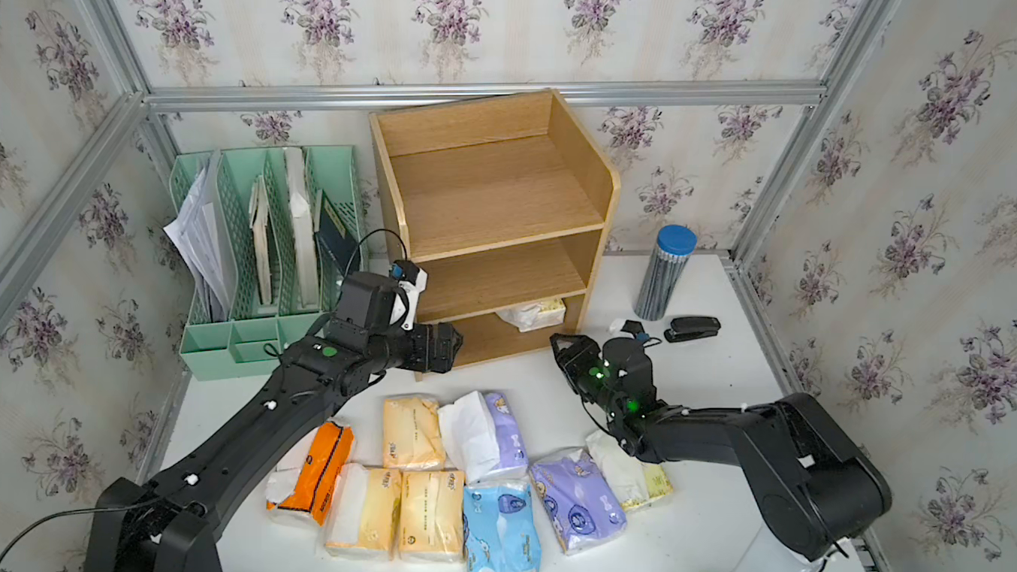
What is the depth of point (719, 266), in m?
1.222
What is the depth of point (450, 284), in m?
0.945
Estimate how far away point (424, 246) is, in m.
0.799
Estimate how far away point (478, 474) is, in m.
0.853
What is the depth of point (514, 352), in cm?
103.9
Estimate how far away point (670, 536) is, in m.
0.850
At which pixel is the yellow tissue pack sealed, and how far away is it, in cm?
(430, 513), 82.1 cm
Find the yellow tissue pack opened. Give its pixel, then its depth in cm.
(365, 507), 82.0 cm
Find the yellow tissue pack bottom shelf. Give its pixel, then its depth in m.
(411, 430), 0.903 m
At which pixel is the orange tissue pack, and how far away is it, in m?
(330, 457), 0.856 m
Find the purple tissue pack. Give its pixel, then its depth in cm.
(582, 511), 81.9 cm
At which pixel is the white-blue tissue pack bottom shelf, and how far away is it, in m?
(481, 428), 0.876 m
